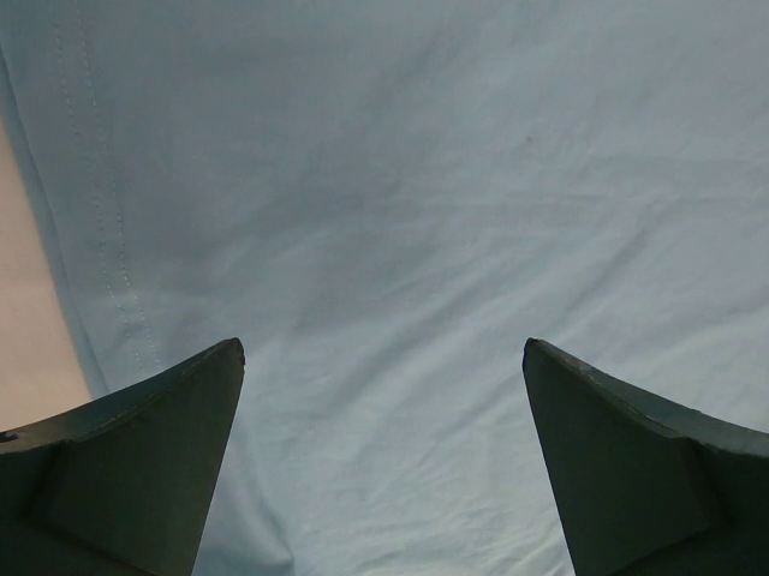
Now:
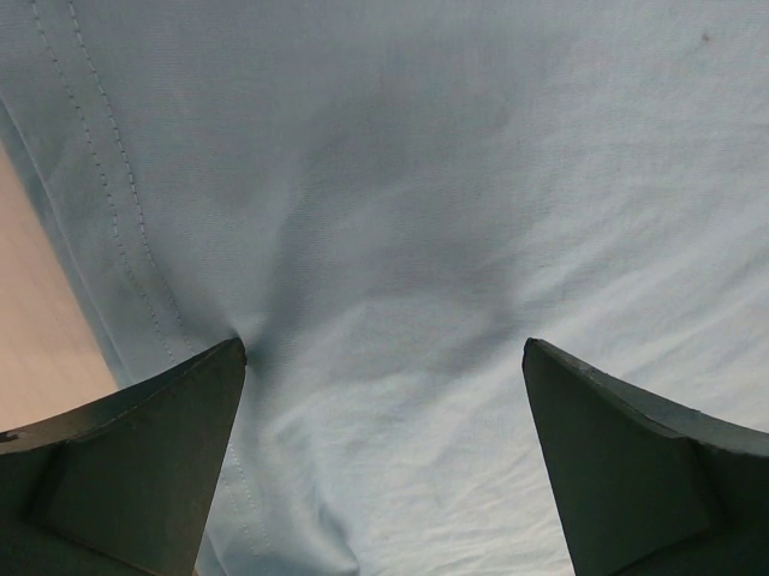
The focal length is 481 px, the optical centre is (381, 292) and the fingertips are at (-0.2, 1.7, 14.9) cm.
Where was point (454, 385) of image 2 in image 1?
[370, 388]
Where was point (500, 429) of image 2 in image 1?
[410, 426]
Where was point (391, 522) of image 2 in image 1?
[320, 516]
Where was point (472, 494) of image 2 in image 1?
[389, 488]
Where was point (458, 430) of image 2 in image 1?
[375, 428]
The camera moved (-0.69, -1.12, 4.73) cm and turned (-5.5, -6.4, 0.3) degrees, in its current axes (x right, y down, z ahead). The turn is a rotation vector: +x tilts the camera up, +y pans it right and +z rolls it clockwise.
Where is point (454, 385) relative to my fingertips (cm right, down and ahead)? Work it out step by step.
Match in image 1: (370, 388)
Lens distortion: small
Without the rotation = (370, 388) rotated by (5.5, 6.4, -0.3) degrees = (424, 341)
Shift in y = 341 − 385 = -44 px
Pixels from centre = 341 − 292 = 49 px
Depth = (focal length × move down − pixels from centre × move ahead) ÷ shift = (481 × (-1.12) − 49 × 4.73) ÷ (-44) = (-538.72 − 231.77) ÷ (-44) = -770.49 ÷ (-44) = 17.5 cm
Right of the camera = (x − centre x) × depth ÷ focal length = (454 − 381) × 17.5 ÷ 481 = 2.7 cm
Down from the camera = (y − centre y) × depth ÷ focal length = (385 − 292) × 17.5 ÷ 481 = 3.4 cm
From the fingertips = (right, down, depth) − fingertips = (2.7, 3.4, 17.5) − (-0.2, 1.7, 14.9) = (2.9, 1.7, 2.6) cm
Between the fingers? no
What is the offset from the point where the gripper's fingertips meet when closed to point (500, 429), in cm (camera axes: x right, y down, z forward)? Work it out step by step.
Match in image 1: (410, 426)
Lens distortion: small
Without the rotation = (410, 426) rotated by (5.5, 6.4, -0.3) degrees = (464, 378)
Shift in y = 378 − 429 = -51 px
Pixels from centre = 378 − 292 = 86 px
Depth = (focal length × move down − pixels from centre × move ahead) ÷ shift = (481 × (-1.12) − 86 × 4.73) ÷ (-51) = (-538.72 − 406.78) ÷ (-51) = -945.5 ÷ (-51) = 18.5 cm
Right of the camera = (x − centre x) × depth ÷ focal length = (500 − 381) × 18.5 ÷ 481 = 4.6 cm
Down from the camera = (y − centre y) × depth ÷ focal length = (429 − 292) × 18.5 ÷ 481 = 5.3 cm
From the fingertips = (right, down, depth) − fingertips = (4.6, 5.3, 18.5) − (-0.2, 1.7, 14.9) = (4.8, 3.6, 3.6) cm
Between the fingers? no
